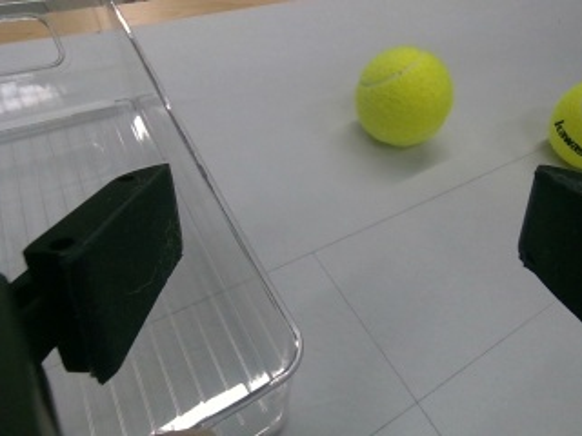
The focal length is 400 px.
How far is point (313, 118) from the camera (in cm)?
30.1
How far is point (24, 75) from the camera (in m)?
0.300
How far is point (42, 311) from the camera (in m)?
0.063
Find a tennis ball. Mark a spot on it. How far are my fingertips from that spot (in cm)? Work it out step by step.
Where the fingertips would meet: at (342, 200), depth: about 10.8 cm
Tennis ball: at (404, 93), depth: about 24.3 cm
Forward = object depth - fingertip depth = 24.3 - 10.8 = 13.5 cm
Right of the fingertips: about 4.4 cm
Down from the fingertips: about -7.2 cm
Straight-line distance = sqrt(forward^2 + right^2 + down^2) = sqrt(13.5^2 + 4.4^2 + (-7.2)^2) = 15.9 cm
